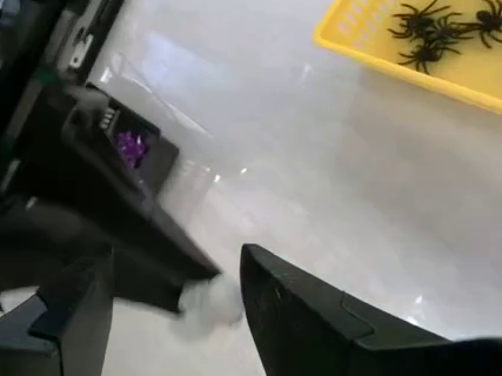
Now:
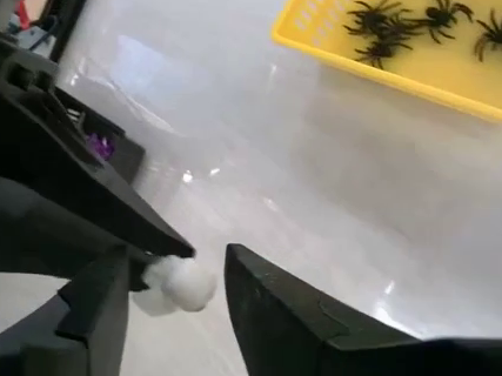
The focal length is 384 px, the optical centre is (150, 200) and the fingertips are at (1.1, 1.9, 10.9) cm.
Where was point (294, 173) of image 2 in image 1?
[327, 176]
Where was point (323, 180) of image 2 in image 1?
[357, 184]
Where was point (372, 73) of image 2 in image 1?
[415, 77]
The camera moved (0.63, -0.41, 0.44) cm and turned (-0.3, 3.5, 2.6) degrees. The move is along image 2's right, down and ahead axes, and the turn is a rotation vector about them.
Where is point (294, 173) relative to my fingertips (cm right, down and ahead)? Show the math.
In image 1: (327, 176)
Lens distortion: small
Corrected for the turn = (327, 176) rotated by (0.3, -3.5, -2.6) degrees = (298, 167)
Parallax in y = 167 - 173 = -6 px, too small to triangulate
Estimated depth ~ 29.6 cm
Right of the camera = (x - centre x) * depth / focal length = (294 - 150) * 29.6 / 384 = 11.1 cm
Down from the camera = (y - centre y) * depth / focal length = (173 - 200) * 29.6 / 384 = -2.1 cm
Offset = (right, down, depth) - fingertips = (11.1, -2.1, 29.6) - (1.1, 1.9, 10.9) = (10.0, -4.0, 18.7) cm
Would the fingertips close on that exact spot? no
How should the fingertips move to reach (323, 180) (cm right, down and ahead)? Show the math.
In image 1: (357, 184)
Lens distortion: small
Corrected for the turn = (357, 184) rotated by (0.3, -3.5, -2.6) degrees = (327, 174)
Parallax in y = 174 - 180 = -6 px, too small to triangulate
Estimated depth ~ 28.1 cm
Right of the camera = (x - centre x) * depth / focal length = (323 - 150) * 28.1 / 384 = 12.7 cm
Down from the camera = (y - centre y) * depth / focal length = (180 - 200) * 28.1 / 384 = -1.5 cm
Offset = (right, down, depth) - fingertips = (12.7, -1.5, 28.1) - (1.1, 1.9, 10.9) = (11.6, -3.4, 17.2) cm
Would the fingertips close on that exact spot? no
